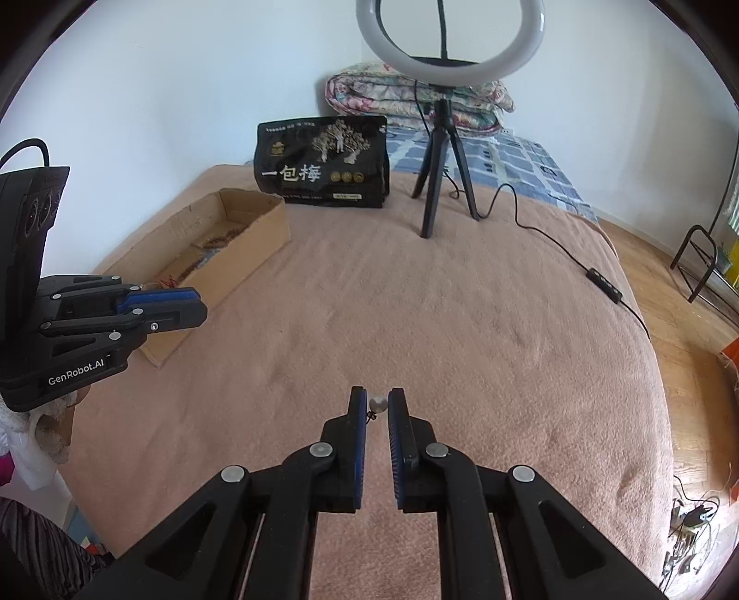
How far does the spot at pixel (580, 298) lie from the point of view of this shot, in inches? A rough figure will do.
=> That's 12 in.
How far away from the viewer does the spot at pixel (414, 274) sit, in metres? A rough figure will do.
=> Somewhere near 0.32 m.
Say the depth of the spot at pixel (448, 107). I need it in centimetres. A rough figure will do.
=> 30 cm, roughly.
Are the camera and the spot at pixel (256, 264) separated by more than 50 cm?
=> No
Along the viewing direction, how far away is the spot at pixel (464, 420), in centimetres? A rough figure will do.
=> 21 cm from the camera.
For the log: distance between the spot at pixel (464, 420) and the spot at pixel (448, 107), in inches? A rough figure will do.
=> 15 in
